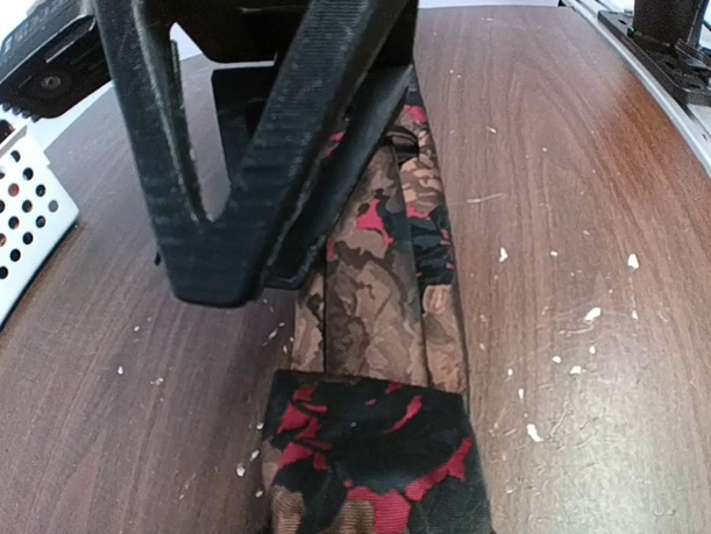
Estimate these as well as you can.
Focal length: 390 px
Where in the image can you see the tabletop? x=571, y=159
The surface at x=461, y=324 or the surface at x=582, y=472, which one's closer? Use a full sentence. Of the two, the surface at x=582, y=472 and the surface at x=461, y=324, the one nearest the camera is the surface at x=582, y=472.
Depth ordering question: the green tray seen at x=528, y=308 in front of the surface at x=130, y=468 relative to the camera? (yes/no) I can't answer that: there isn't a green tray in the photo.
